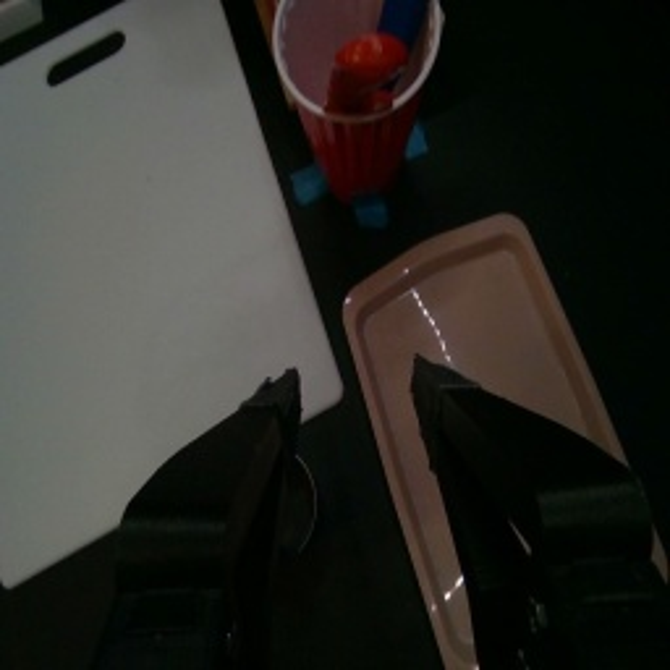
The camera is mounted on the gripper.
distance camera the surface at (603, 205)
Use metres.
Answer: about 0.306 m
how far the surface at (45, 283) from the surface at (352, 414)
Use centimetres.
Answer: about 25.9 cm
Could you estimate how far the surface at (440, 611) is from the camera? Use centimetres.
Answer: about 24.8 cm
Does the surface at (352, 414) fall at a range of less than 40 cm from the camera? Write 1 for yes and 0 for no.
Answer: 1
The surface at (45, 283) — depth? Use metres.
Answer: about 0.328 m
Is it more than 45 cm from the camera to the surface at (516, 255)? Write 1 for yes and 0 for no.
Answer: 0
